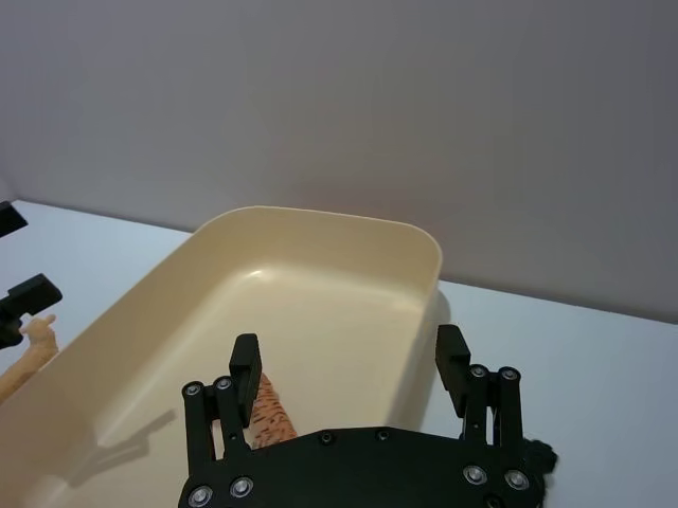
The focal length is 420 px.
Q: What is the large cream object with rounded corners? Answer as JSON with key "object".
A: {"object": "bin"}
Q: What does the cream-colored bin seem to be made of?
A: Smooth plastic
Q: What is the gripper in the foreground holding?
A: Nothing visible
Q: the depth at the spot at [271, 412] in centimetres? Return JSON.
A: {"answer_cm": 30.4}
